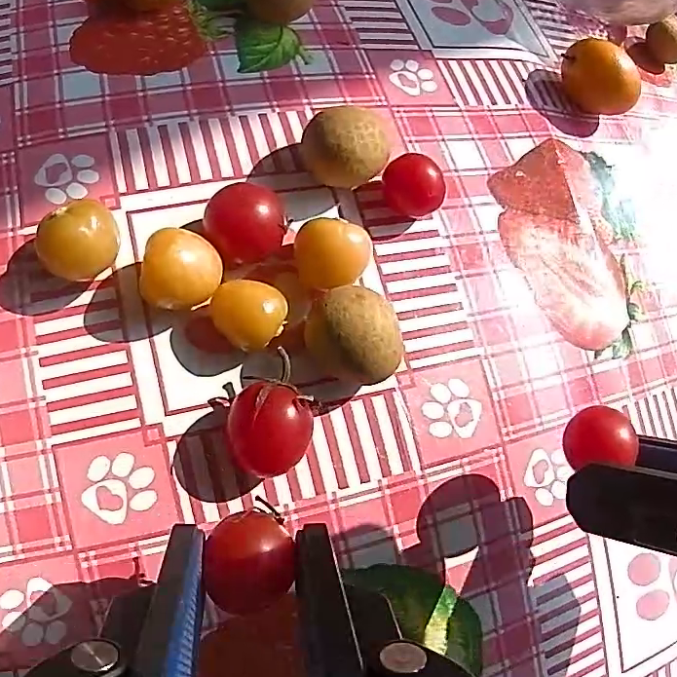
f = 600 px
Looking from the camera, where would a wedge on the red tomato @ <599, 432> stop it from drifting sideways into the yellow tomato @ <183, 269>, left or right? left
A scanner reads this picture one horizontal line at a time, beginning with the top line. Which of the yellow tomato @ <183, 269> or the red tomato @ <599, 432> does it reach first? the yellow tomato
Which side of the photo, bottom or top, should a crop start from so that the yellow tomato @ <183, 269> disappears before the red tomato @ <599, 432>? top
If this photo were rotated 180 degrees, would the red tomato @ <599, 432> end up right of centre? no
